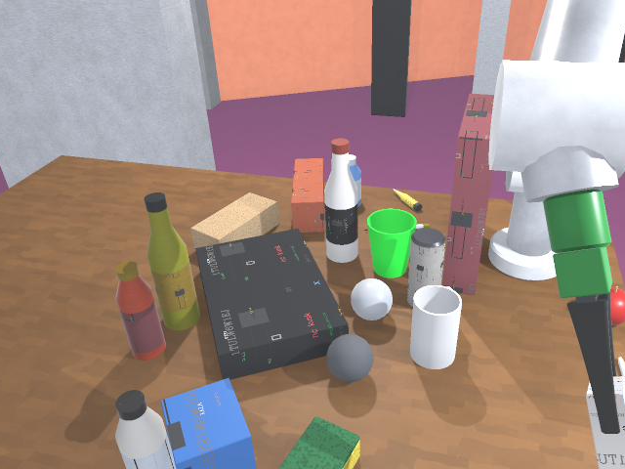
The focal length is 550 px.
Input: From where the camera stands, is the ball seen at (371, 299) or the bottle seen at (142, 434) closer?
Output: the bottle
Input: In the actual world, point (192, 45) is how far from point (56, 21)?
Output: 38.3cm
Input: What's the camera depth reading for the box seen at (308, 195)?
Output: 111.1cm
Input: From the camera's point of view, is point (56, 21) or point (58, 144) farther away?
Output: point (58, 144)
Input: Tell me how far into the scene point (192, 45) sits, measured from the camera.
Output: 163.8cm
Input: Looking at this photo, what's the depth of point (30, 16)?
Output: 158.7cm
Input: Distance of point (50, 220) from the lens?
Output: 121.8cm
